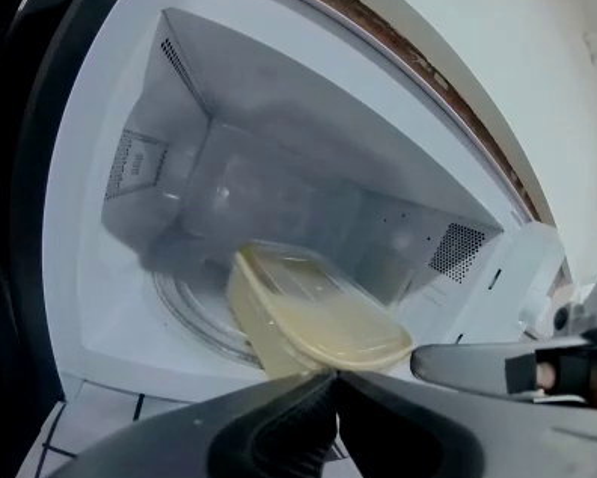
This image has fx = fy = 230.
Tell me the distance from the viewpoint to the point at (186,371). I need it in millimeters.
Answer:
124 millimeters
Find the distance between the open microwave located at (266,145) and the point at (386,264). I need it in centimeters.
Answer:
25.4 centimeters
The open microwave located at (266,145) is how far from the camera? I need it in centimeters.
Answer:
34.6 centimeters
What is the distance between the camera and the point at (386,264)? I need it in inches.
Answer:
11.6 inches
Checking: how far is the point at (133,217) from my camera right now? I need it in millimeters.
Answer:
208 millimeters
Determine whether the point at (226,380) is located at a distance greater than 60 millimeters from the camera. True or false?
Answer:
True
